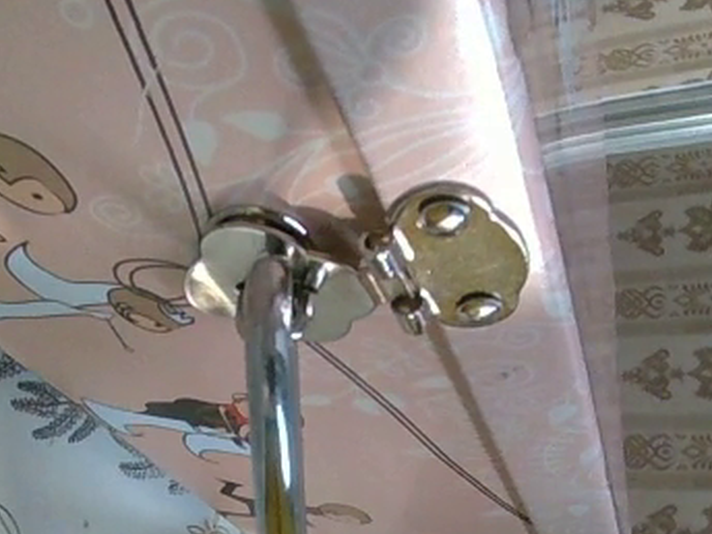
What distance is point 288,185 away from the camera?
8.1 cm

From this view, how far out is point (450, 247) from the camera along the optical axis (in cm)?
8.2

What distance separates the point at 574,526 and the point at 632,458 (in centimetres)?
61.7

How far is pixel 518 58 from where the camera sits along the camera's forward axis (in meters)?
0.069

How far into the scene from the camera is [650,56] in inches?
30.78

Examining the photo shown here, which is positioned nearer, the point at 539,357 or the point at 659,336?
the point at 539,357

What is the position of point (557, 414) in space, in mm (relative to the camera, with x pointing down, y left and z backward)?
(21, -28, -113)

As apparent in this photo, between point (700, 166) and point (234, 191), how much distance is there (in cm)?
81.1

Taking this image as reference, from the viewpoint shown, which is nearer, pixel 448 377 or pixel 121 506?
pixel 448 377

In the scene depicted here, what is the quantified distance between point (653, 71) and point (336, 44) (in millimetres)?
801

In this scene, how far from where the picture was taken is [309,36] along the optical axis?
66 mm

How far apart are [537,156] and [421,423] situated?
2.31 inches

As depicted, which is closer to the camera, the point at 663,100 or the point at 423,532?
the point at 423,532

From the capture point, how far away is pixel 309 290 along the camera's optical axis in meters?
0.090

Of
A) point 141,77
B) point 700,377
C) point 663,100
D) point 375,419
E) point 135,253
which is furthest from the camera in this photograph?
point 663,100

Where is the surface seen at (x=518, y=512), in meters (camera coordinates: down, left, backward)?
(0.046, -0.030, -0.150)

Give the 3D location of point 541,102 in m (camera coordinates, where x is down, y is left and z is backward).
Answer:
(-0.015, -0.017, -0.080)

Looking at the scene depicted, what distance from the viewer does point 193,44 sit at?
6.9 cm

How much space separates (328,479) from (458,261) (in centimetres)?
7.7

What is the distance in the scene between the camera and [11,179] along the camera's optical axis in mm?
86

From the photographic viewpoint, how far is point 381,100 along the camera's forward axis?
0.070 metres

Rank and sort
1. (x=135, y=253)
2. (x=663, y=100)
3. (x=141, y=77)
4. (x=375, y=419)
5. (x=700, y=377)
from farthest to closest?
1. (x=663, y=100)
2. (x=700, y=377)
3. (x=375, y=419)
4. (x=135, y=253)
5. (x=141, y=77)

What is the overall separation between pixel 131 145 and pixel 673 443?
72.1 cm
